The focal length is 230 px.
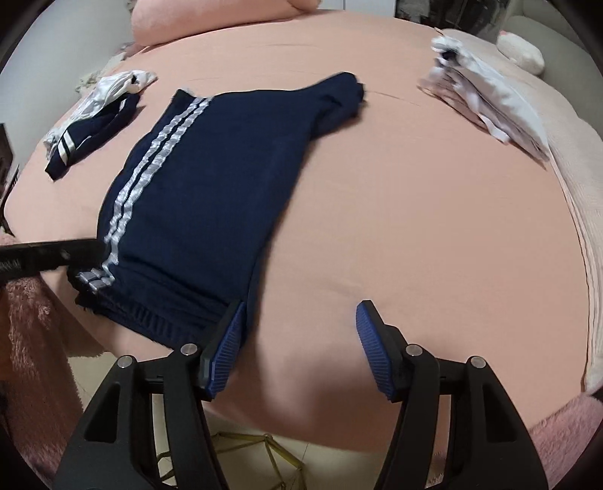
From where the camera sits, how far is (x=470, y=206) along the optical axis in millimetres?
157

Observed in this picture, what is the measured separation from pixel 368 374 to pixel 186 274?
4.76 inches

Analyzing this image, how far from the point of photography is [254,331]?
4.96 inches

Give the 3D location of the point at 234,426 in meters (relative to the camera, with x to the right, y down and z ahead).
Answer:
(-0.039, 0.103, 0.101)

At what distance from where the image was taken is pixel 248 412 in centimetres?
10.6

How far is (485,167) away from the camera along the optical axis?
0.581 feet

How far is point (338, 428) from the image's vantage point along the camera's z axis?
0.101 metres

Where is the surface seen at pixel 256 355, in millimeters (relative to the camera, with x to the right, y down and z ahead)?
(-26, 60, 120)

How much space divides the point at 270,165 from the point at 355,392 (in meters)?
0.161

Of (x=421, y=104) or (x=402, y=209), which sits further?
(x=421, y=104)

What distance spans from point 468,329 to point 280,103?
0.249m

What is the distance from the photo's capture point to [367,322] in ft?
0.326

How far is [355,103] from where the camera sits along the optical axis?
0.631ft

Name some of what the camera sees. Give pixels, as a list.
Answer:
- pink pillow (211, 14)

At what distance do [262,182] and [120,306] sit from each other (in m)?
0.134

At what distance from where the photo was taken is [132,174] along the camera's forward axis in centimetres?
15.4

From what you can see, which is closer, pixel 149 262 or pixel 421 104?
pixel 149 262

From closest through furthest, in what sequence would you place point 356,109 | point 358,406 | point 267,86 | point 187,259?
point 358,406
point 187,259
point 356,109
point 267,86
